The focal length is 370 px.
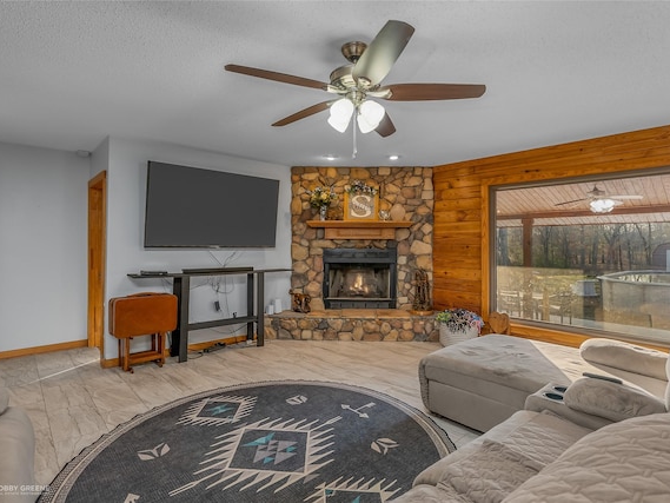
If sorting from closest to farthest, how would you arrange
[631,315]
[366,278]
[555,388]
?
[555,388] < [631,315] < [366,278]

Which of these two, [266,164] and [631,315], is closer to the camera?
[631,315]

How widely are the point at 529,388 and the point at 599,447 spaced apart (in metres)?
1.96

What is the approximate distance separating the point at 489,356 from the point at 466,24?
6.67 feet

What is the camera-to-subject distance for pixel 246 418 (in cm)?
261

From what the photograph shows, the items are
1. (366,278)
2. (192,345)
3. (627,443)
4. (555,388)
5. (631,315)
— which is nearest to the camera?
(627,443)

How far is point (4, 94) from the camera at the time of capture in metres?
2.65

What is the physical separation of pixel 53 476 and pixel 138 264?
231cm

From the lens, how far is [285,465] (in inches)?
81.3

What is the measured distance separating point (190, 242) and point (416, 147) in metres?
2.71

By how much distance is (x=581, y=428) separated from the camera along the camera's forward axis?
5.25 feet

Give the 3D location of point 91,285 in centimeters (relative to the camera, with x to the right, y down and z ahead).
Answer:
(-292, 41, 448)

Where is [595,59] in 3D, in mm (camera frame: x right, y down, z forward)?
(1489, -1097, 2085)

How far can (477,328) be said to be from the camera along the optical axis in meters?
4.34

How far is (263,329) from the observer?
453cm

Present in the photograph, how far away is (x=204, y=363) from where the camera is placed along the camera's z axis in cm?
388

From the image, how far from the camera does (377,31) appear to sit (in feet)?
6.01

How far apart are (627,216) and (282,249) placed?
3957 mm

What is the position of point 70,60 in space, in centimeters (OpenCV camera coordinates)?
(-153, -110, 216)

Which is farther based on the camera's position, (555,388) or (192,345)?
(192,345)

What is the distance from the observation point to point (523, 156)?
13.6ft

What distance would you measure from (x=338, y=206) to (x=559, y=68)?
3.24m

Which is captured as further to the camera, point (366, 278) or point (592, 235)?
point (366, 278)
